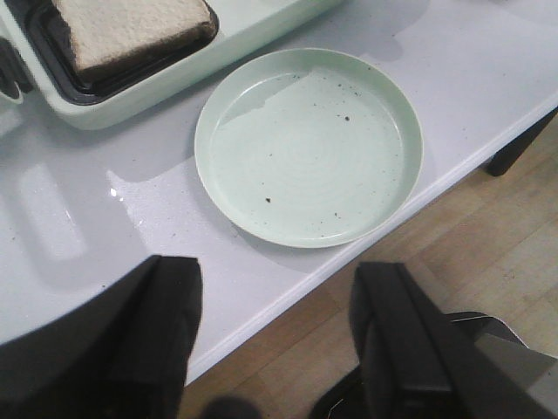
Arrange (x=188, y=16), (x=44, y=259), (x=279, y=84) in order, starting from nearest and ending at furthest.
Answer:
(x=188, y=16), (x=44, y=259), (x=279, y=84)

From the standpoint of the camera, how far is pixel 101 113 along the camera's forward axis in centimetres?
32.3

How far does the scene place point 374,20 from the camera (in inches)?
16.74

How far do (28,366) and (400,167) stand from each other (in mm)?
321

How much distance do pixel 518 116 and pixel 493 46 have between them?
3.10 inches

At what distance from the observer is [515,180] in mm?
1145

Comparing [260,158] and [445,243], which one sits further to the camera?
[445,243]

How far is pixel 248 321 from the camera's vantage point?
314 millimetres

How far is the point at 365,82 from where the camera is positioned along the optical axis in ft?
1.255

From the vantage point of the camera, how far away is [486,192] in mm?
1135

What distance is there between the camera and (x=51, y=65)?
33.6 cm

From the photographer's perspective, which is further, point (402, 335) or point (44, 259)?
point (44, 259)

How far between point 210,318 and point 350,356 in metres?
0.776

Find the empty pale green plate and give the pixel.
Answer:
[309, 148]

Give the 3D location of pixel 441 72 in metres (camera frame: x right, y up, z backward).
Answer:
(0.149, 0.108, -0.397)

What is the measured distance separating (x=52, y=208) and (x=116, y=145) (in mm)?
72

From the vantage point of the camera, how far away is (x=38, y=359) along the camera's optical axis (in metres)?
0.067

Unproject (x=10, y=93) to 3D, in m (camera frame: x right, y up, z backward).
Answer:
(-0.196, 0.070, -0.315)
